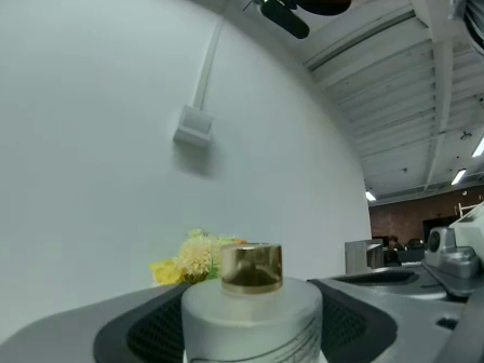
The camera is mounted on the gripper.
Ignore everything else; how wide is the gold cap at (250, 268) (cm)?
3.5 cm
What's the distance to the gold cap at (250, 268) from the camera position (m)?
0.086 m
